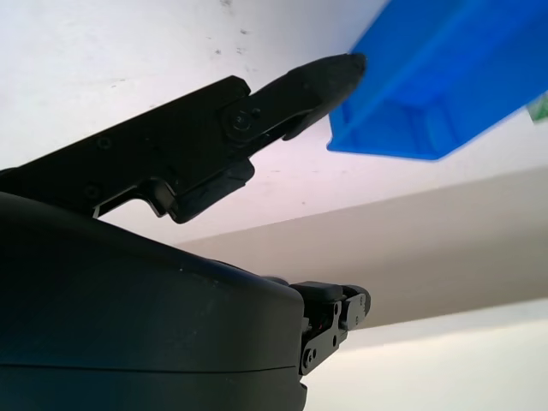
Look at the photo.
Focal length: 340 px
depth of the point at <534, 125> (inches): 18.7
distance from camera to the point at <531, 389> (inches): 24.8
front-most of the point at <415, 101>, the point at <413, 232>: point at <415, 101>
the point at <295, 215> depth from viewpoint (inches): 25.4
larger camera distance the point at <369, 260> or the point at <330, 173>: point at <369, 260>
